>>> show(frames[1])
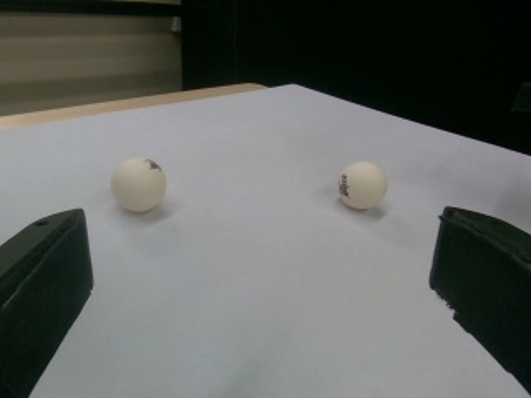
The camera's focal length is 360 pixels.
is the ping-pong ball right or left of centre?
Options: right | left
left
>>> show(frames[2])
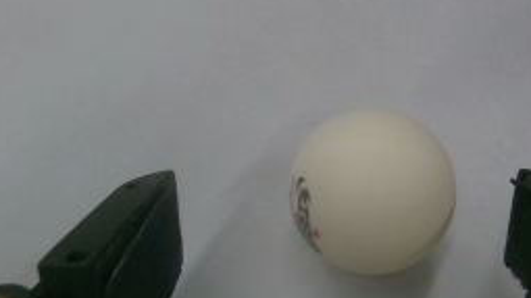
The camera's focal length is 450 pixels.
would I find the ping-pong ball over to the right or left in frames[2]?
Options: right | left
right
